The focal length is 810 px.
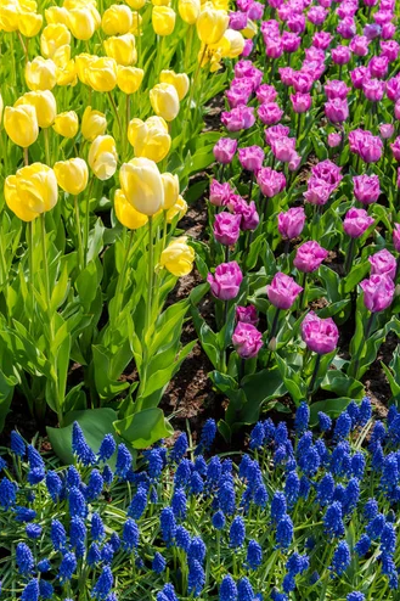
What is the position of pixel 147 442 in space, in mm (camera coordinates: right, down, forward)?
(-144, 391, 2235)

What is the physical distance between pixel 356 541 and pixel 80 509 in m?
0.70

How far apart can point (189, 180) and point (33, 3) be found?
1.14m

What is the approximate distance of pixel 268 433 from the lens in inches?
89.6

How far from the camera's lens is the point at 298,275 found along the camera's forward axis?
9.54ft

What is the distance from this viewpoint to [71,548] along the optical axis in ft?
6.24

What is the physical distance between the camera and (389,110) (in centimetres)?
400

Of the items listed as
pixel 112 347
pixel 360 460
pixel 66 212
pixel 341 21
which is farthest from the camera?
pixel 341 21

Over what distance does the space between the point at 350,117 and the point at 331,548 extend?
2.51 metres

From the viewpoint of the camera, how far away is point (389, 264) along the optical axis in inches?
95.9

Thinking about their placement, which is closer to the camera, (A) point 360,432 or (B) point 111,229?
(A) point 360,432

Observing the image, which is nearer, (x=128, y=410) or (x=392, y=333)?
(x=128, y=410)

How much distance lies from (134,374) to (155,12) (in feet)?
4.45

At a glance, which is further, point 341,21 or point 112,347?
point 341,21

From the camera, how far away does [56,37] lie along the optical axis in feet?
8.62

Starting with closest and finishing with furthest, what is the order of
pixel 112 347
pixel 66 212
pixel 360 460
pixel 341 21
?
pixel 360 460 → pixel 112 347 → pixel 66 212 → pixel 341 21

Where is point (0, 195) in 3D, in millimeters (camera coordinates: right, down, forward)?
(-671, -354, 2718)

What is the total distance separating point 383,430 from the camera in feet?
7.15

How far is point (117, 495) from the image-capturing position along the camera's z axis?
227 centimetres

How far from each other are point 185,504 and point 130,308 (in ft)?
2.20

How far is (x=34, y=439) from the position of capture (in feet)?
7.75

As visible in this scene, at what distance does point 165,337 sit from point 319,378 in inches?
19.4

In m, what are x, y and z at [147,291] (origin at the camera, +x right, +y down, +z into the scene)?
(-0.15, -0.03, 2.35)
